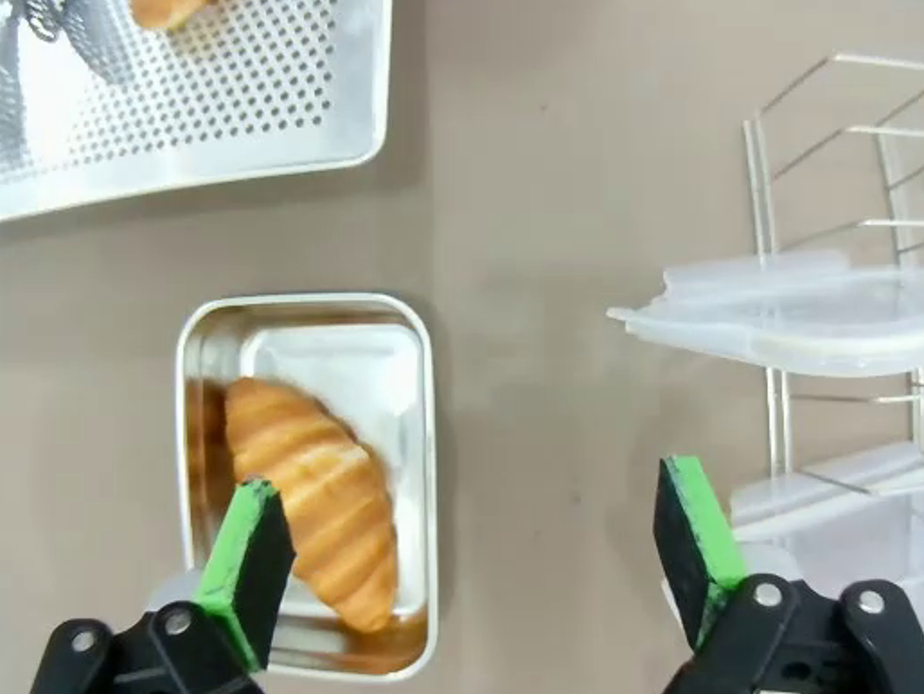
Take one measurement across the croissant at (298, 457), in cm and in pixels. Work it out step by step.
Real size ≈ 14.1 cm
Opposite edges: (246, 378), (393, 601)
Size in the image = √((393 − 246)² + (601 − 378)²) = 267 px
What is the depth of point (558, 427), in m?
0.337
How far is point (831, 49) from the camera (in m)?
0.328
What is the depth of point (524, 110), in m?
0.342
